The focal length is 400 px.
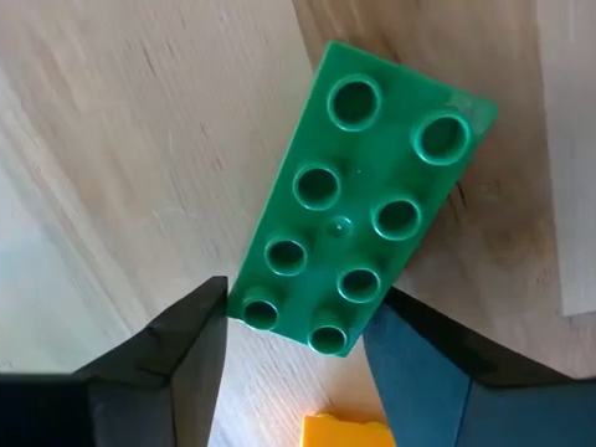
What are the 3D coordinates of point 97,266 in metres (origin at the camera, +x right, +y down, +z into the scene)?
(-0.060, 0.013, 0.115)

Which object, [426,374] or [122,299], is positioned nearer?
[426,374]

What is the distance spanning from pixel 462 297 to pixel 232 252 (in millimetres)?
62

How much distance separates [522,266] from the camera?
10.6cm

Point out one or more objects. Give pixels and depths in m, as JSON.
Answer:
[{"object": "green block", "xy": [359, 211], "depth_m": 0.078}]

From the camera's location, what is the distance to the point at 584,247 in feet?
0.336

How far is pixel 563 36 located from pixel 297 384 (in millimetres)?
111

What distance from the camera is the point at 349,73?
2.76 inches

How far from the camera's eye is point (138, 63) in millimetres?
91

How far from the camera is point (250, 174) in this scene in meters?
0.100

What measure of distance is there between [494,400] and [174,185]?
0.082m

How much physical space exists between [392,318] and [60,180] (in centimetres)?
9.2

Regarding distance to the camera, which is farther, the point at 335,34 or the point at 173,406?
the point at 335,34

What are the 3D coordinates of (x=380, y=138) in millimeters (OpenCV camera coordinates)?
(14, -15, 73)

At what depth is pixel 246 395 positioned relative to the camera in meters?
0.131

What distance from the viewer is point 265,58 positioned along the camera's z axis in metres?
0.089

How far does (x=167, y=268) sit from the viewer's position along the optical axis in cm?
11.3

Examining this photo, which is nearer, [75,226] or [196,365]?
[196,365]
